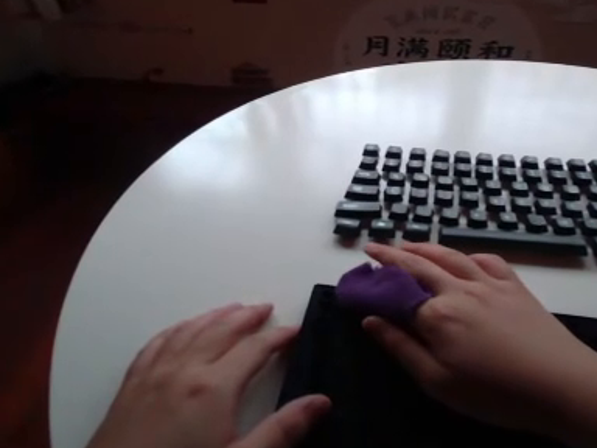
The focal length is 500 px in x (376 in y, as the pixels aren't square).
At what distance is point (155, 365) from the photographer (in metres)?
0.33

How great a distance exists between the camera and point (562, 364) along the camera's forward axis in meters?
0.27

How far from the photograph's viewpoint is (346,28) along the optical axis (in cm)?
126.9

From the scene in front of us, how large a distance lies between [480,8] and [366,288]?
3.927ft

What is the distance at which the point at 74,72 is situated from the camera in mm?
1532

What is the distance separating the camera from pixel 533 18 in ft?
3.67

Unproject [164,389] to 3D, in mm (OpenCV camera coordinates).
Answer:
(-69, 110, 311)

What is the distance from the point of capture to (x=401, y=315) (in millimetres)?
317

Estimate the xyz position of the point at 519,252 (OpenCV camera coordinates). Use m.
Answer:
(0.178, 0.030, 0.406)

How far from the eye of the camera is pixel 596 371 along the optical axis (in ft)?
0.88

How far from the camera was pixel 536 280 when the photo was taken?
38.1 centimetres

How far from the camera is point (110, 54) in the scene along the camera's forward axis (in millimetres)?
1564

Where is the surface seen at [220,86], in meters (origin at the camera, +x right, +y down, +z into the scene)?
(-0.258, -0.584, 1.549)
